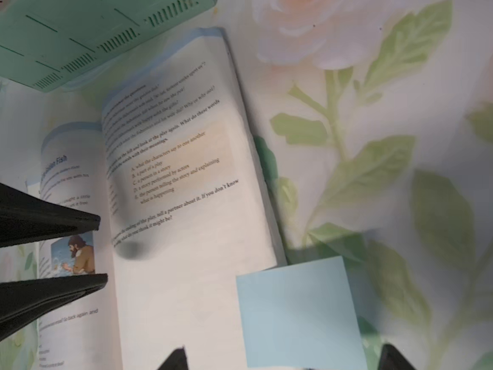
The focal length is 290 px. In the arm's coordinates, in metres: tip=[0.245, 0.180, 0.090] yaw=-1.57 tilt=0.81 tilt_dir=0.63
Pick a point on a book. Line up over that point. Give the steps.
Book: at (159, 168)
Going straight down, the gripper lands at: (336, 315)
Error right in the picture ≈ -0.146 m
Error up in the picture ≈ 0.088 m
Picture right, in the arm's axes = (cos(yaw), sin(yaw)) = (cos(-1.57), sin(-1.57)) = (0.001, -1.000)
Picture up, in the arm's axes = (-sin(yaw), cos(yaw)) = (1.000, 0.001)
Move = error right × picture right + error up × picture up = -0.146 × (0.001, -1.000) + 0.088 × (1.000, 0.001) = (0.088, 0.146) m
Target = tip + move = (0.245, 0.180) + (0.088, 0.146) = (0.333, 0.326) m
Length of the move = √(0.088² + 0.146²) = 0.170 m
Lined up to begin with (within 0.02 m)? 0.170 ≥ 0.02, so no
